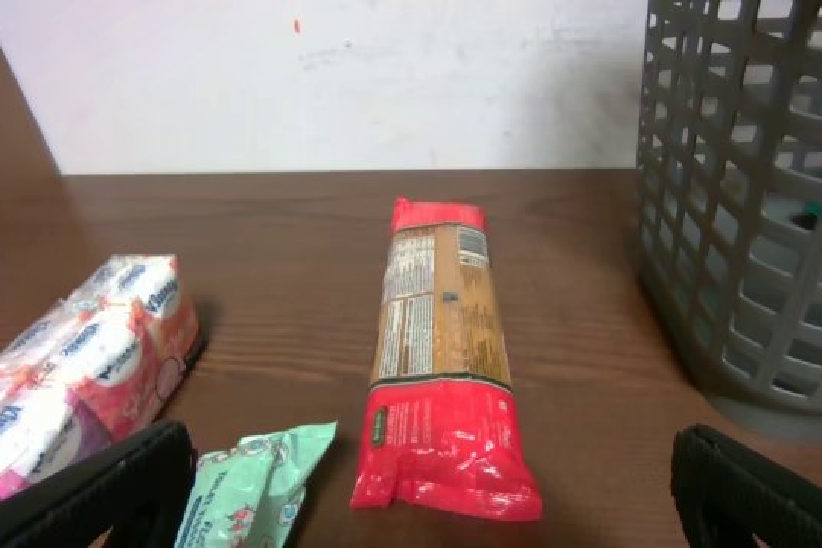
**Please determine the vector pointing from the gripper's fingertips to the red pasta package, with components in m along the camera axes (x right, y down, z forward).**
(0.007, 0.060, 0.149)

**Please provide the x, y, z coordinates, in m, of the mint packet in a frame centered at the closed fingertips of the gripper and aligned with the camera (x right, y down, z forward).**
(-0.079, 0.057, 0.121)

